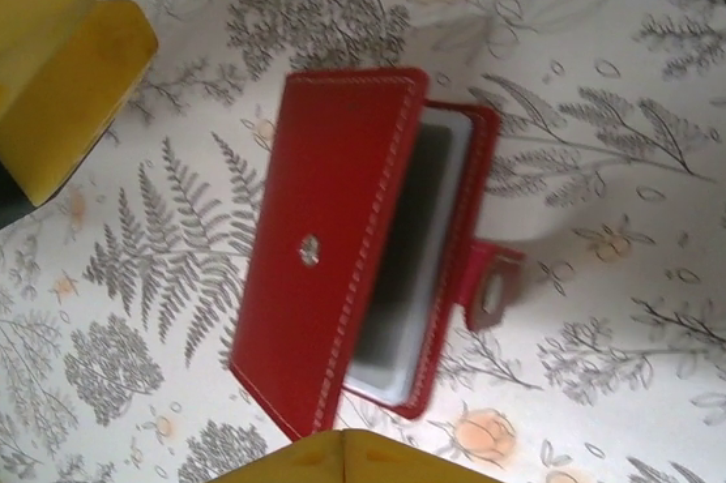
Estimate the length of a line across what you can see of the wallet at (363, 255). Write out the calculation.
Real size ≈ 8.7 cm
Endpoints: (256, 234), (517, 286)
Size in pixels = √((517 − 256)² + (286 − 234)²) = 266 px
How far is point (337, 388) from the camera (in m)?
0.131
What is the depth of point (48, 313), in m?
0.281
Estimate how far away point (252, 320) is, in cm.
17.0
